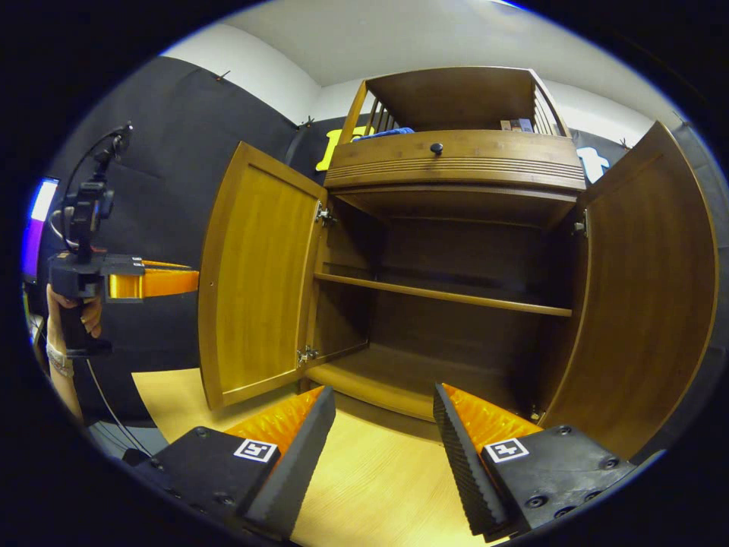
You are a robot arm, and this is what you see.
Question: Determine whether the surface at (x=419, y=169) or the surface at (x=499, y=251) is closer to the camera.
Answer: the surface at (x=419, y=169)

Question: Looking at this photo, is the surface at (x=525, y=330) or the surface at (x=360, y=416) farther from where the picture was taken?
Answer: the surface at (x=525, y=330)

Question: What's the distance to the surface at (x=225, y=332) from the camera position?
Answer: 37.6 centimeters

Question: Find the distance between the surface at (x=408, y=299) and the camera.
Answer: 81.0 centimeters

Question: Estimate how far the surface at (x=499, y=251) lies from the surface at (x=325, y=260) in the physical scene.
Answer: 51.0 centimeters

